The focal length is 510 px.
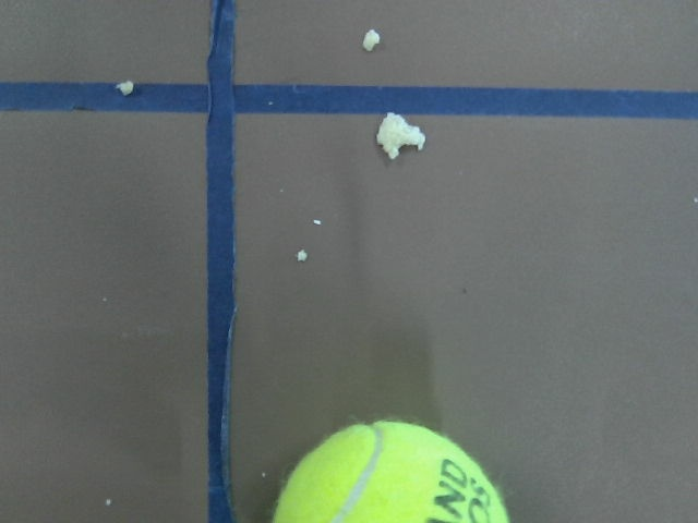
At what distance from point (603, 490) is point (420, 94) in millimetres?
159

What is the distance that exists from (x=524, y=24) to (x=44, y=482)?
0.772ft

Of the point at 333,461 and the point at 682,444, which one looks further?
the point at 682,444

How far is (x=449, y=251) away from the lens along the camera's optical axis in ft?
0.595

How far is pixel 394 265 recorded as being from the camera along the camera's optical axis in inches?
7.11

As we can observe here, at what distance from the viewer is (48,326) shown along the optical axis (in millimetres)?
177

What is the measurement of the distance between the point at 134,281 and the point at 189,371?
0.037 m

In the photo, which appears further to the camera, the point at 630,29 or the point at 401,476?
the point at 630,29

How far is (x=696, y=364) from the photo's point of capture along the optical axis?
186mm

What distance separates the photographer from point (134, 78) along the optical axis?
17.6 centimetres

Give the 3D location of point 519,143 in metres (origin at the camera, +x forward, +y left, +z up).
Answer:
(0.181, -0.061, 0.043)

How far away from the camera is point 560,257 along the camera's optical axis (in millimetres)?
183

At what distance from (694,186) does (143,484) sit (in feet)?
0.740

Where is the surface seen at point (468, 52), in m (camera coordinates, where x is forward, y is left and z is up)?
(0.180, -0.042, 0.075)

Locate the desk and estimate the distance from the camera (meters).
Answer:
(514, 282), 0.182 meters

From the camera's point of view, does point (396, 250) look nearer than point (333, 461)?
No

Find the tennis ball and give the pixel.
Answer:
[387,479]

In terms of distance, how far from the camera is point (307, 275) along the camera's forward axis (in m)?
0.180

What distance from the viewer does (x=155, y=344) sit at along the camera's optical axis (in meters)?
0.178
